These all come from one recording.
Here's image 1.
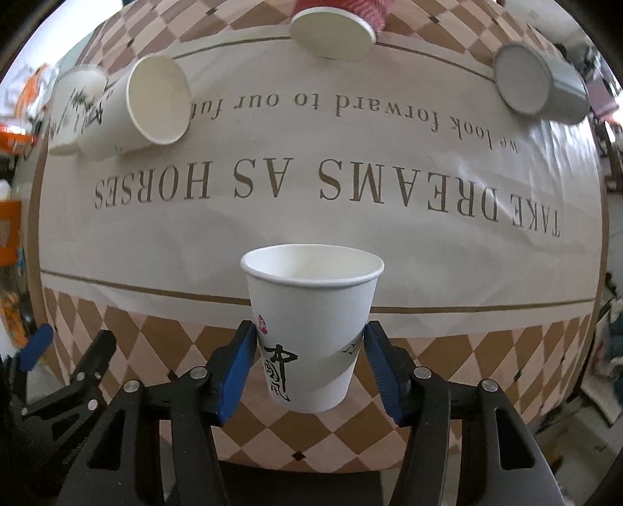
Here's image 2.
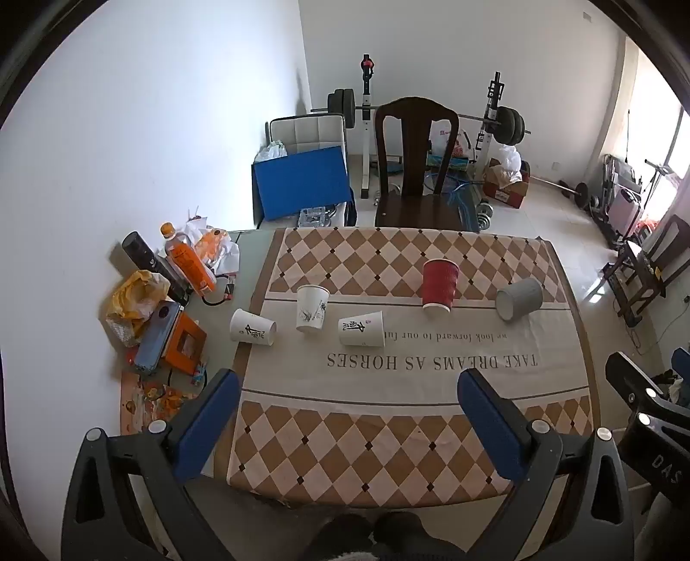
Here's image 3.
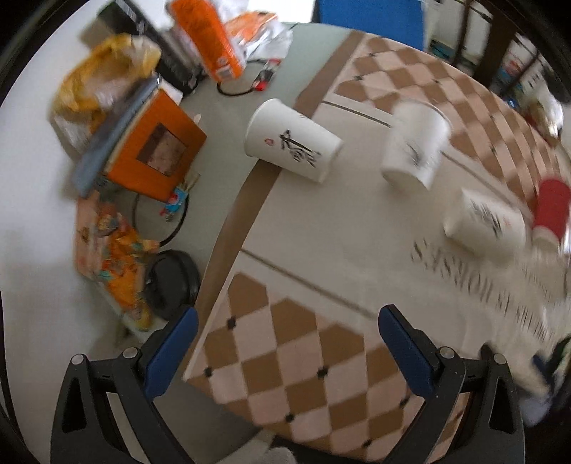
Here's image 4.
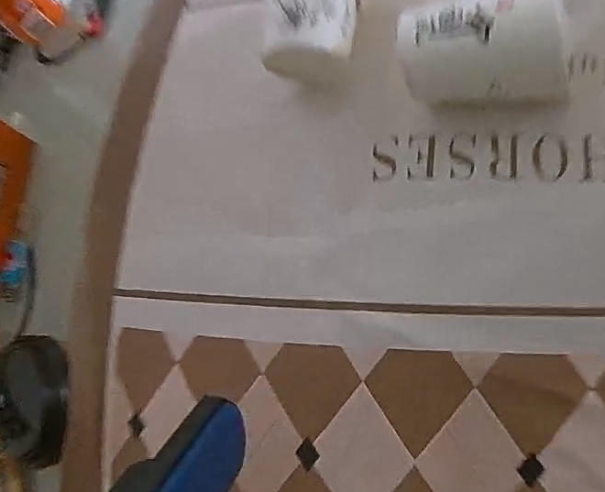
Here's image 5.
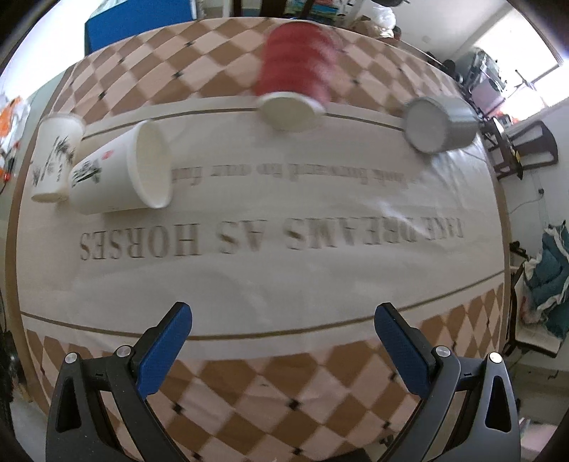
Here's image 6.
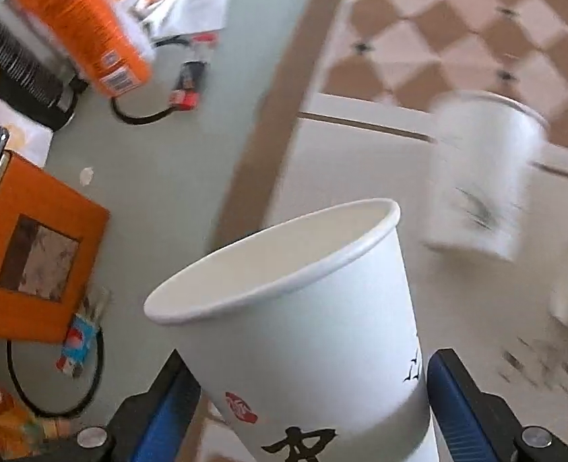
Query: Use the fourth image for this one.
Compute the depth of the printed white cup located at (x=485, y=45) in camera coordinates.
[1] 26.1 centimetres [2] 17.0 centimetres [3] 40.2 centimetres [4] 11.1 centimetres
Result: [1] 26.1 centimetres
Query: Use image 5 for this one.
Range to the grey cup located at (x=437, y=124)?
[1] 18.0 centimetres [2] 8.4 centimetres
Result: [1] 18.0 centimetres
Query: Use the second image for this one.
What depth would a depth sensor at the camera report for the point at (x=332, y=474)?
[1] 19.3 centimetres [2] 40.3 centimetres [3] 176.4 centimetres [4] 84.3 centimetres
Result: [2] 40.3 centimetres
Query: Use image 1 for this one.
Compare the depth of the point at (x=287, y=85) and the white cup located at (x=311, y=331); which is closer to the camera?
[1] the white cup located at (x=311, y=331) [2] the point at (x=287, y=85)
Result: [1] the white cup located at (x=311, y=331)
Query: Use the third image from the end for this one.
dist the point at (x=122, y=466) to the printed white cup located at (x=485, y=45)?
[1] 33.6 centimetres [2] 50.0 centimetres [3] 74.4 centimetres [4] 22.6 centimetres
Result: [1] 33.6 centimetres
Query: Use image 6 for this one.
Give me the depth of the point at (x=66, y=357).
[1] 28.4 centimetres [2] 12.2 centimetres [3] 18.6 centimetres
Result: [1] 28.4 centimetres
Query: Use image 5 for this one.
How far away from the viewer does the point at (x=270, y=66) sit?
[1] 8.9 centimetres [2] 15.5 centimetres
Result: [2] 15.5 centimetres
